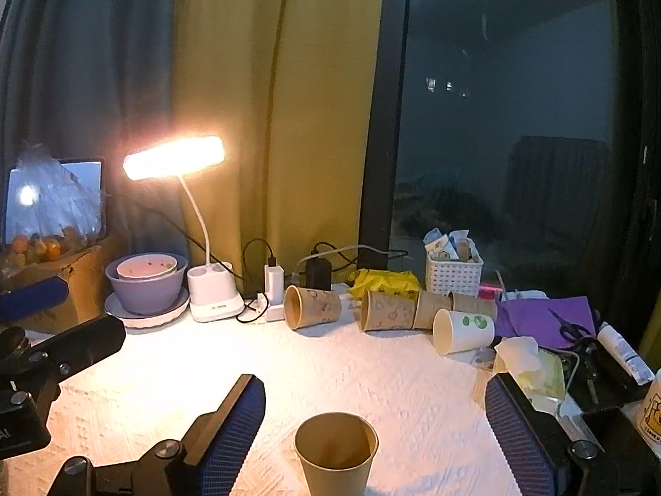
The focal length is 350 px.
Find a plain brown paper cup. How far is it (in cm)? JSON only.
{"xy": [333, 444], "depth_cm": 30.1}
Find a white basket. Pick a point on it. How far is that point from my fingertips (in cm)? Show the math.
Where the fingertips would meet: at (379, 379), depth ≈ 12.9 cm
White basket: at (461, 278), depth ≈ 62.9 cm
Forward = object depth − fingertip depth = 62.9 − 12.9 = 50.0 cm
Right of the fingertips ≈ 15.3 cm
Down from the fingertips ≈ -4.4 cm
Total distance = √(forward² + right² + down²) = √(50.0² + 15.3² + (-4.4)²) = 52.5 cm
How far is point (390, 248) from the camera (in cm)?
76.4
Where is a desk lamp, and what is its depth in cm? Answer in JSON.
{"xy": [215, 299], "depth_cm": 61.6}
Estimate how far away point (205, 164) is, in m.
0.450
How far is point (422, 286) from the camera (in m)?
0.741
